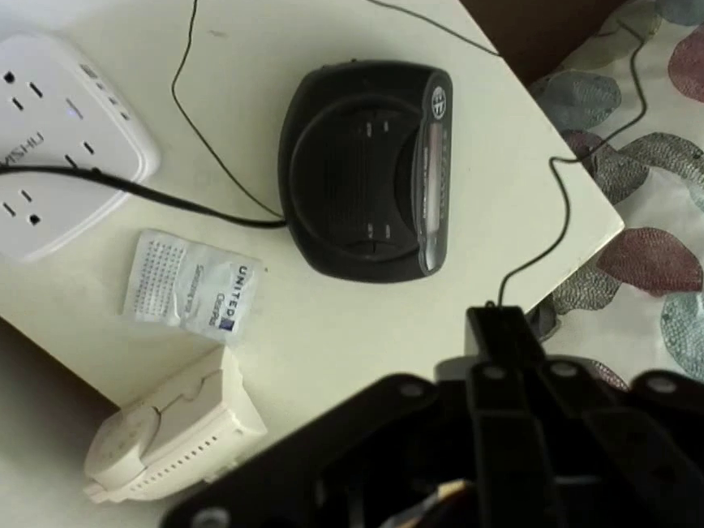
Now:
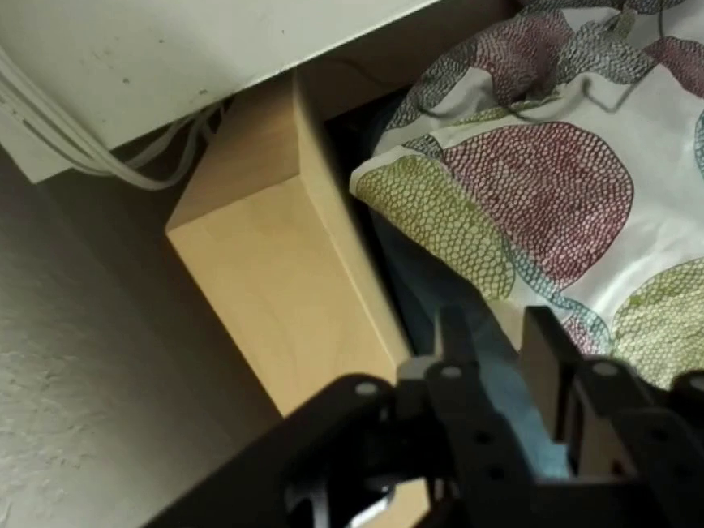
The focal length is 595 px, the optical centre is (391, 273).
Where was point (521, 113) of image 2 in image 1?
hidden
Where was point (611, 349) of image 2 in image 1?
hidden
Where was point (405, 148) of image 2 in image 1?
hidden
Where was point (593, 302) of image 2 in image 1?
hidden
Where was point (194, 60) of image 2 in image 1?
hidden
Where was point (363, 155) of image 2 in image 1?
hidden
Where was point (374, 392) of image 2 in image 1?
on the gripper
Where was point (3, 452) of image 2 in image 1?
out of view
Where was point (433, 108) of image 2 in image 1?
hidden
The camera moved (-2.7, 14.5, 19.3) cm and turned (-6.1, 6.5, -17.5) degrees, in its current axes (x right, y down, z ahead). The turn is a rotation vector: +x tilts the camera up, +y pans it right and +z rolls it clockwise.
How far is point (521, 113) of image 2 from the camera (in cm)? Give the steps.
In image 1: hidden, so can't triangulate
Depth ~ 38.9 cm
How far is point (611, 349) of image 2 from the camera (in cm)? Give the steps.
In image 1: hidden, so can't triangulate
Depth ~ 36.6 cm
